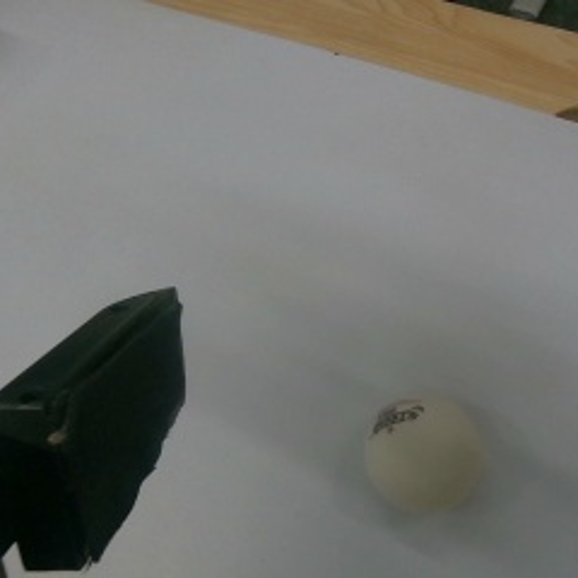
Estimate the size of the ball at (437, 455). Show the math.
Real size ≈ 4.0 cm
Edge pixels: (364, 455), (485, 455)
Size in the image = 485 - 364 = 121 px
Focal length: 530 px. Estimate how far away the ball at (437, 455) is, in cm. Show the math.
Distance = focal length · real size / size in the image = 530 · 4.0 / 121 = 17.5 cm
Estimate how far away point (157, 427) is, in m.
0.080
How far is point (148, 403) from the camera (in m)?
0.077
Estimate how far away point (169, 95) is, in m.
0.303
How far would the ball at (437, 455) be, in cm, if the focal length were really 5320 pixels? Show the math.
Distance = focal length · real size / size in the image = 5320 · 4.0 / 121 = 175.9 cm
